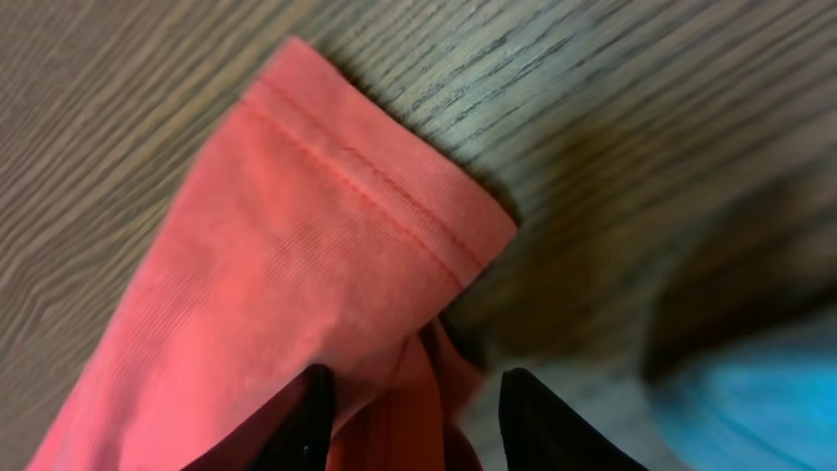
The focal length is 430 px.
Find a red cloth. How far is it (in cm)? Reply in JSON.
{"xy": [330, 234], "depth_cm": 10.6}
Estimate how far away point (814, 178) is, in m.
0.08
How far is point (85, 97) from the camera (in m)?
0.14
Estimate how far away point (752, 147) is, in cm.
8.3
